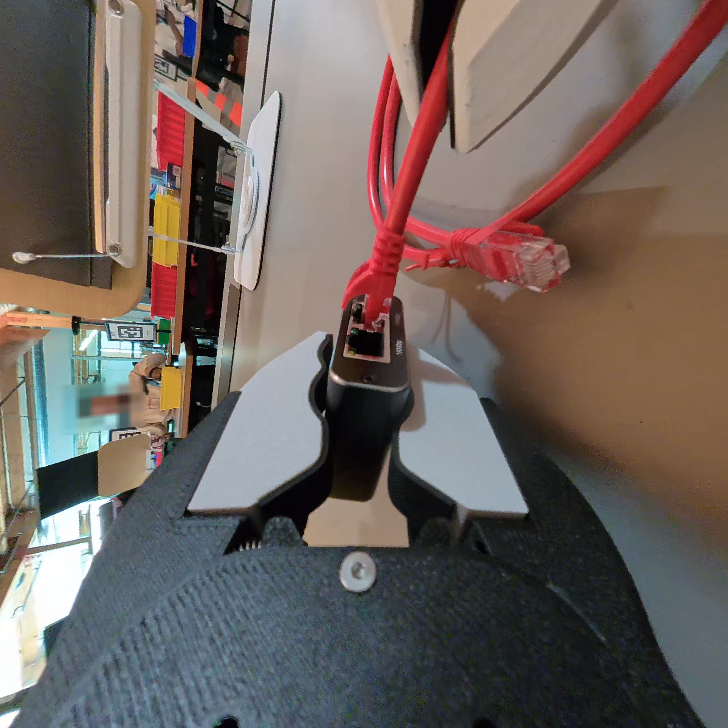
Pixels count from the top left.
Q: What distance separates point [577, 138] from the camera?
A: 9.0 cm
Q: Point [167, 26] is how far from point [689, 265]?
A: 537.2 cm
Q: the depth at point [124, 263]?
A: 30.5 cm
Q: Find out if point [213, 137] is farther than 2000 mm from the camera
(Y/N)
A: N
